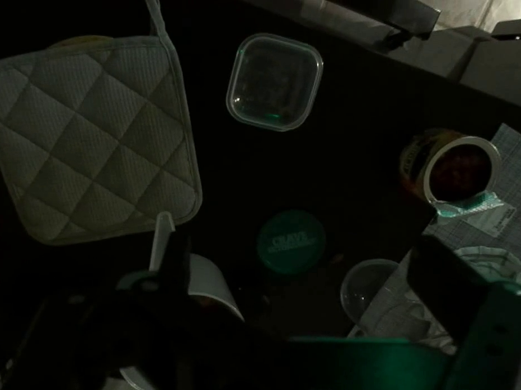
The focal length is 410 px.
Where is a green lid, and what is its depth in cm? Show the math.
Position in the image: (291, 238)
Edge pixels: (257, 242), (324, 242)
Size in pixels = 324 - 257 = 67 px
Actual size ≈ 8.5 cm
Depth = focal length * actual size / size in pixels = 410 * 8.5 / 67 = 52.0 cm
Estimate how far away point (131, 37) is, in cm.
40.8
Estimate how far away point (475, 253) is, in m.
0.533
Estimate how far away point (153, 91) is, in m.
0.425
